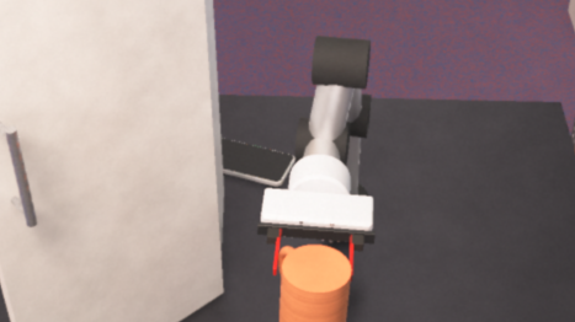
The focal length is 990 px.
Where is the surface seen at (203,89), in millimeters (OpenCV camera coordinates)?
(-90, -77, 1064)

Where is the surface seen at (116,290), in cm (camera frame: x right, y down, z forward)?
(-19.4, 14.7, 113.0)

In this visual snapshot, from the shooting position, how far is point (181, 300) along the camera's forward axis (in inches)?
48.29

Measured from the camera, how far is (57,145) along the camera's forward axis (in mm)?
960

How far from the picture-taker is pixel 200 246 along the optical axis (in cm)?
119.8

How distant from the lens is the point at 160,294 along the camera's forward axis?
119.1cm

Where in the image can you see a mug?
(313,294)

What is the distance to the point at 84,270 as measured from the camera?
1.077 metres

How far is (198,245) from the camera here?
1.195 m

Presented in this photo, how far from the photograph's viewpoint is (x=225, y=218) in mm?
1391

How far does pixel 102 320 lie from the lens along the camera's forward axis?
1.140 meters

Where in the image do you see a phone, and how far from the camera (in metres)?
(255, 162), 1.469 metres
